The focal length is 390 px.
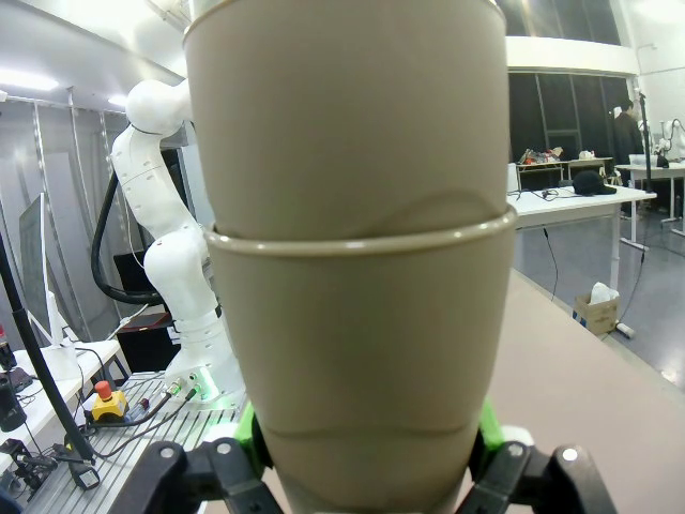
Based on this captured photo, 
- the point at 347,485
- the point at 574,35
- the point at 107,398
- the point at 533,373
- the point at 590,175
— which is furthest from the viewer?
the point at 574,35

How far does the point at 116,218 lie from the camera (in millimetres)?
4097

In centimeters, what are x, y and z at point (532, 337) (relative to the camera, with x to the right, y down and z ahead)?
(33.0, 11.6, 60.4)

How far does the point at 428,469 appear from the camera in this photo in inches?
3.67

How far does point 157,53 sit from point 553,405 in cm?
379.2

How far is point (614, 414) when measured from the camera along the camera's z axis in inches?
14.72

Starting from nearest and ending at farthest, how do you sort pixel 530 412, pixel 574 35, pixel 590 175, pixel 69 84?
pixel 530 412
pixel 590 175
pixel 69 84
pixel 574 35

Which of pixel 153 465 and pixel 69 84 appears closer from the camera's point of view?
pixel 153 465

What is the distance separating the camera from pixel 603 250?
339.3cm

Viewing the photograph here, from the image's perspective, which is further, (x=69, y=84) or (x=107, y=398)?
(x=69, y=84)

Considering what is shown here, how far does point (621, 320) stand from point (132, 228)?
5132 millimetres

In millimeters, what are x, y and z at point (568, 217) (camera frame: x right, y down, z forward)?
(1115, -262, 1648)

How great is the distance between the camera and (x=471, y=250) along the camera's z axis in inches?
2.77

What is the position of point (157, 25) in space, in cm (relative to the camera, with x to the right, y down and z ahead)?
(-143.0, -190.4, 228.6)

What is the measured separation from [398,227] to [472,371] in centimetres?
4.1

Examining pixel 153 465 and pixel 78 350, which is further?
pixel 78 350

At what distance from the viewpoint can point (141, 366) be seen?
2233 millimetres

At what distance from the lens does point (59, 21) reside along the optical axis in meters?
1.659

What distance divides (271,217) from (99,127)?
5194mm

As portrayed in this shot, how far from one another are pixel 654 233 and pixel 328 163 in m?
5.261

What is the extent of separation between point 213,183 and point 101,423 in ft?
3.127

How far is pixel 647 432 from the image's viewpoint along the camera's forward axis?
325 mm

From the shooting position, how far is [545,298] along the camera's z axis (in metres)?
0.739
